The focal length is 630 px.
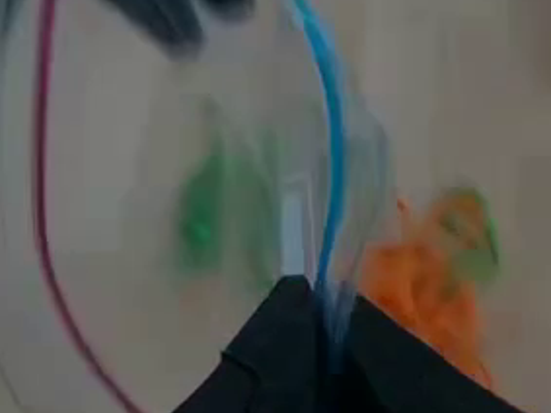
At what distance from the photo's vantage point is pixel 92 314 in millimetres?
335

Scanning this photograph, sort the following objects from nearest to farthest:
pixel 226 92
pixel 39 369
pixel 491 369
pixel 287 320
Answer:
pixel 287 320 → pixel 491 369 → pixel 39 369 → pixel 226 92

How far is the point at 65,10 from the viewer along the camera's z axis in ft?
1.427

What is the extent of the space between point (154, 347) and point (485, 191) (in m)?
0.192

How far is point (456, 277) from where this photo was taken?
320 mm

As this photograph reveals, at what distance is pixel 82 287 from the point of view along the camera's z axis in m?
0.343

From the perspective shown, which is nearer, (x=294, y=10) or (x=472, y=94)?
(x=472, y=94)

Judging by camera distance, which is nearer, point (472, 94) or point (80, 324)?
point (80, 324)

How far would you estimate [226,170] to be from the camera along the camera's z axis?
364 millimetres

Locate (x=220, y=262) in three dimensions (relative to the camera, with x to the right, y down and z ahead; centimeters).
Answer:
(-2.9, 3.0, 34.0)

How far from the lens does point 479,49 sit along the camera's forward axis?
0.381m

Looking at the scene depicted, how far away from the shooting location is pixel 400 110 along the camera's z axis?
0.369 metres

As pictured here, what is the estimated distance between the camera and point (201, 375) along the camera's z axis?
0.315m

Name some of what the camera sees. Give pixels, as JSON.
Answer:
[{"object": "clear plastic bag", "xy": [145, 137]}]

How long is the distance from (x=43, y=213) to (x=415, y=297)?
0.703 feet

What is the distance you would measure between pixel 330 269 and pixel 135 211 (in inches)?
4.56

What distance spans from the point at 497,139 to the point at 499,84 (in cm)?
3.7

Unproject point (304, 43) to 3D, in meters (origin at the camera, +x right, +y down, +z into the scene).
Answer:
(0.018, -0.102, 0.398)
